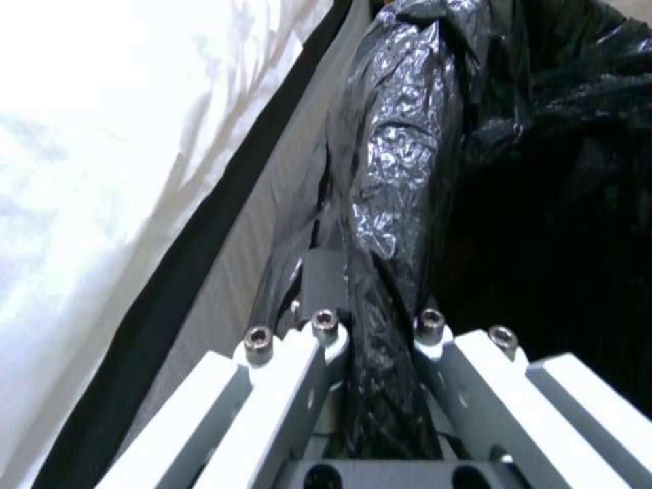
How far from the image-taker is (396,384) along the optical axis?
0.313ft

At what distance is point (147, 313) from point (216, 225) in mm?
151

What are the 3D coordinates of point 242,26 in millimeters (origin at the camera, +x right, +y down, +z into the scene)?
(-125, -240, 484)

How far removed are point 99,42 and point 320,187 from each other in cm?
25.0

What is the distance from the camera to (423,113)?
121mm

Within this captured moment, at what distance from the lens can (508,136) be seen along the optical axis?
14.9cm

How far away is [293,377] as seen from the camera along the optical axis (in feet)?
0.265

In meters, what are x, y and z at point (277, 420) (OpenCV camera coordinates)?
(-0.011, 0.028, 0.070)

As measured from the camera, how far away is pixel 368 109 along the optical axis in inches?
4.96

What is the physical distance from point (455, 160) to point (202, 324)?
1.388 ft

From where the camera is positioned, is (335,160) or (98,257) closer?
(335,160)

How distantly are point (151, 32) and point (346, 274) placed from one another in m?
0.322

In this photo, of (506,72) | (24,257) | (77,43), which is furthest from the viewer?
(77,43)

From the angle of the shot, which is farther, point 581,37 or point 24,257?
point 24,257

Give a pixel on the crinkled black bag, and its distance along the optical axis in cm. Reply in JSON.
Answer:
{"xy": [394, 205], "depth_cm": 11.1}

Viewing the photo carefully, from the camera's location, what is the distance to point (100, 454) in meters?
0.316

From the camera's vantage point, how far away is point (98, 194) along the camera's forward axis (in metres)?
0.274

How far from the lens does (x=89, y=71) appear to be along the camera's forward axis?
26.9 cm
